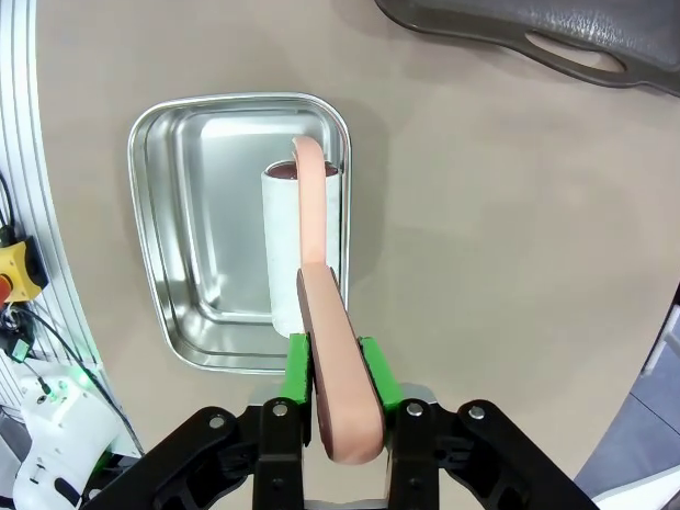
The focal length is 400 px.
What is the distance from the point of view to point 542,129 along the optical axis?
0.250m

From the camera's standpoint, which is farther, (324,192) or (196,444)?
(324,192)

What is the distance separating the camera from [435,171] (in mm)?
266

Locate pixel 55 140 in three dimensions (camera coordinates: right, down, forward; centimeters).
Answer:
(-22.7, -9.2, 25.1)

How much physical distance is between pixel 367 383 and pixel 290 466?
4.3 cm

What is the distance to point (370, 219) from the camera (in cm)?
28.1

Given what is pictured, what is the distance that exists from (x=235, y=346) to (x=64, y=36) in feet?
0.912

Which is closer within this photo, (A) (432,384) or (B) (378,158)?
(B) (378,158)

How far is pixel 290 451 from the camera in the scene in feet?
0.285

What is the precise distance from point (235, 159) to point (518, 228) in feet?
0.701

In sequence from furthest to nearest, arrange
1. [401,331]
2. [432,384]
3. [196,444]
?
1. [432,384]
2. [401,331]
3. [196,444]

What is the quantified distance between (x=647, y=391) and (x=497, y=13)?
2013 millimetres

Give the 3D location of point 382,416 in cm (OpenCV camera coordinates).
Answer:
(1.2, 4.7, 10.9)

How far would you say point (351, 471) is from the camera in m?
0.413

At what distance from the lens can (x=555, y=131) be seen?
0.818ft

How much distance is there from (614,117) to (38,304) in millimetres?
750

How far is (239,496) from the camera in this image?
44.6cm

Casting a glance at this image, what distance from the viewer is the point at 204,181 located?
0.881 ft

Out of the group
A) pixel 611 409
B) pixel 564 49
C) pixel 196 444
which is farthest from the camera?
pixel 611 409

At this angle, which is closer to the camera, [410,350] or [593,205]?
[593,205]

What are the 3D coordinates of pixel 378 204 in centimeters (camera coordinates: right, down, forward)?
(2.7, -3.5, 27.6)

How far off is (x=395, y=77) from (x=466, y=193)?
0.313 ft

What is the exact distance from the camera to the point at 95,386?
55.0 centimetres
